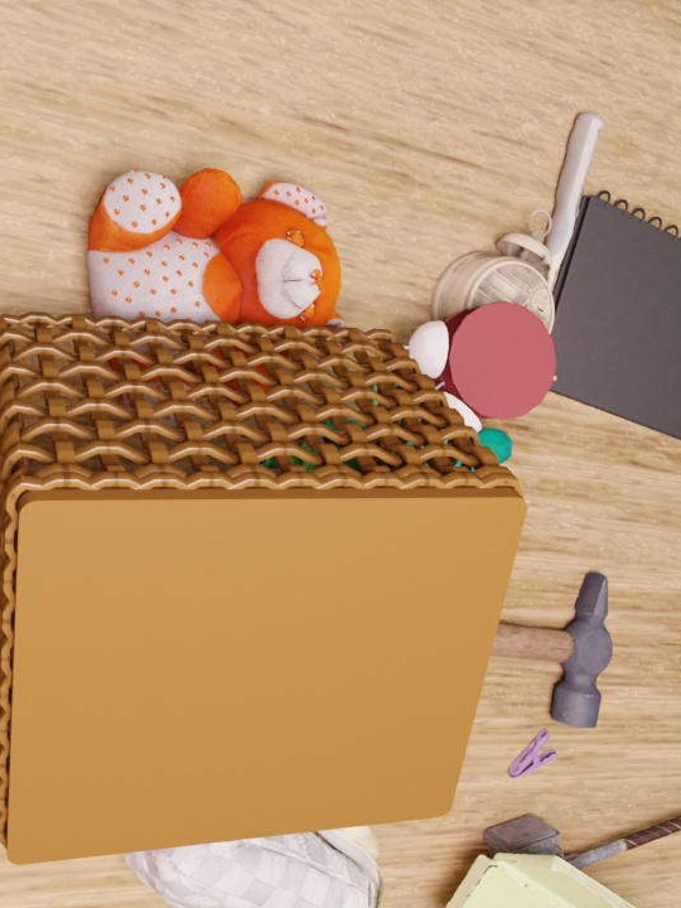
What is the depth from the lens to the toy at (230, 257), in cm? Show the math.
Opposite edges: (88, 241), (338, 254)
Real size across the line of sight ≈ 16.4 cm
Apparent size = sqrt((338 - 88)^2 + (254 - 241)^2) = 250 px
Focal length ≈ 1160 px
Depth = focal length * real size / apparent size = 1160 * 16.4 / 250 = 76.1 cm
